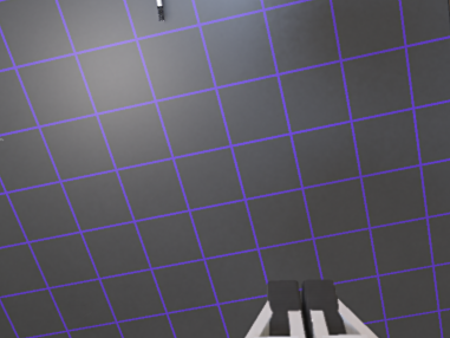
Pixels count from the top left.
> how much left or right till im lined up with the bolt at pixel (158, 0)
Left by 6.8 cm
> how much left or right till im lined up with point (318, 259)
Right by 4.1 cm
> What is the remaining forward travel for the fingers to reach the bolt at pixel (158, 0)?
Around 24.8 cm
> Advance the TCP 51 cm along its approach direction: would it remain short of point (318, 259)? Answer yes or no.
No
